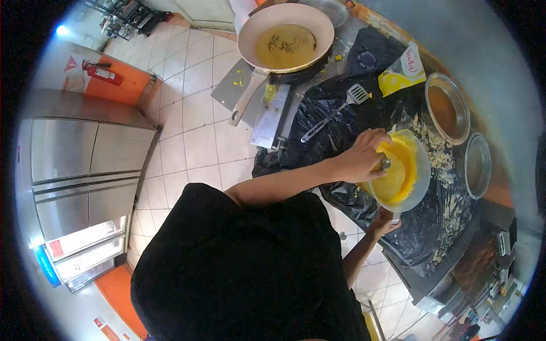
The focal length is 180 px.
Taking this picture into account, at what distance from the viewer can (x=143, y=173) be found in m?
1.554

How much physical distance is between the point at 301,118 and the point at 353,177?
1.170 ft

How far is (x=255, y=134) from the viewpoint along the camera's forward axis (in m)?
0.595

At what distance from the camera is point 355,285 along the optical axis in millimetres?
1354

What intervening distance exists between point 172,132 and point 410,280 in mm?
2308

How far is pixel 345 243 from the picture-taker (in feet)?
4.734

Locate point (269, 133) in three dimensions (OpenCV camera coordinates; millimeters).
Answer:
(-44, -151, 587)

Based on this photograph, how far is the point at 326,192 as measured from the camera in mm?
634

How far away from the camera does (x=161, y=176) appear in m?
1.599

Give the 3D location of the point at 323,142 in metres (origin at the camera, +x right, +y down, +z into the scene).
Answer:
(0.152, -0.129, 0.627)

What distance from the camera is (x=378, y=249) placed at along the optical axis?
1367 millimetres

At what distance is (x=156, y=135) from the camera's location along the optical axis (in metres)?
1.544

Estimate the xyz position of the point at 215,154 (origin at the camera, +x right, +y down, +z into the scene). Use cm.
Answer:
(-61.2, -21.4, 153.3)

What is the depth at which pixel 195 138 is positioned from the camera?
1535mm

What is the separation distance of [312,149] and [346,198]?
0.728 feet
